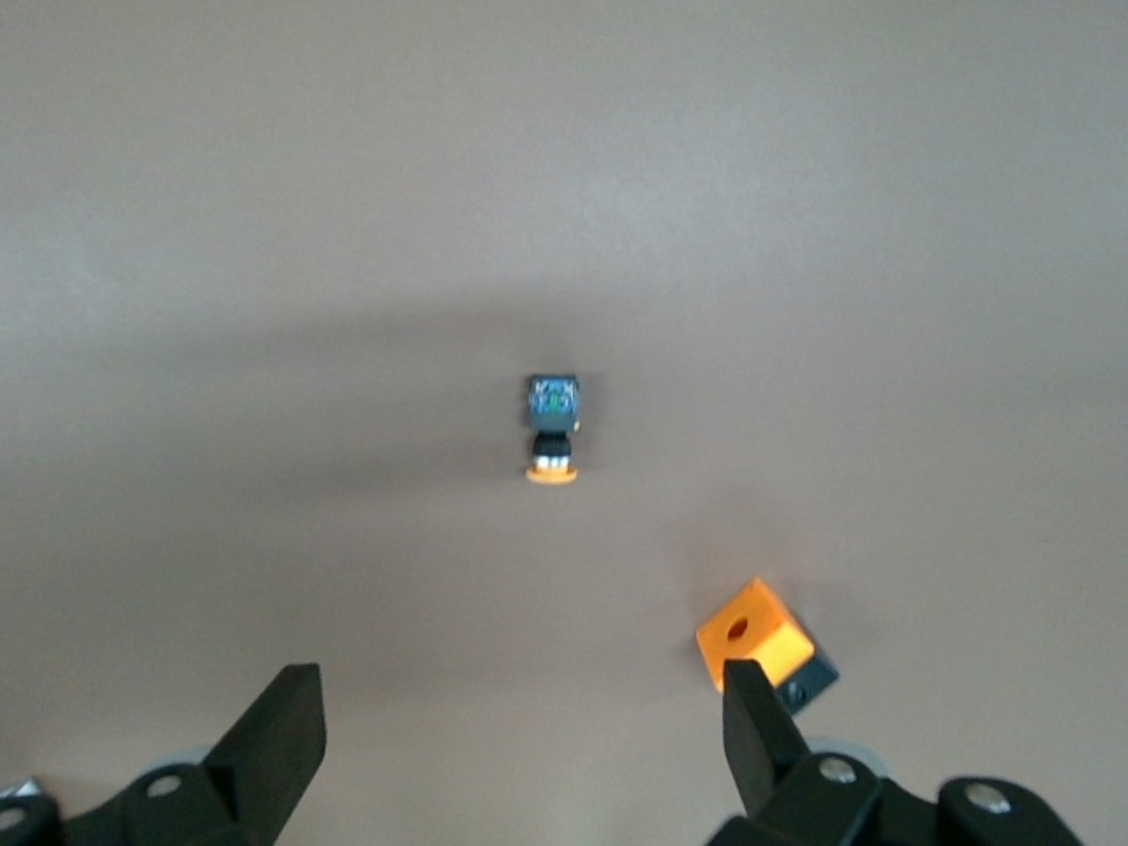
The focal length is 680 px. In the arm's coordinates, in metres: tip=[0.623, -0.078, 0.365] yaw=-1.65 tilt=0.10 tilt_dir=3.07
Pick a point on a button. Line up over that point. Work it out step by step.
Button: at (552, 427)
Where the gripper would land: (548, 406)
Gap right in the image ≈ 0.002 m
Gap up in the image ≈ -0.016 m
Image right, in the arm's axes = (cos(yaw), sin(yaw)) = (cos(-1.65), sin(-1.65)) = (-0.079, -0.997)
Image up, in the arm's axes = (-sin(yaw), cos(yaw)) = (0.997, -0.079)
Move = gap right * image right + gap up * image up = 0.002 * (-0.079, -0.997) + (-0.016) * (0.997, -0.079) = (-0.016, -0.001) m
Target = tip + move = (0.623, -0.078) + (-0.016, -0.001) = (0.607, -0.079) m
Distance to move = sqrt((-0.016)^2 + (-0.001)^2) = 0.016 m
Already lined up (within 0.02 m)? 0.016 < 0.02, so yes
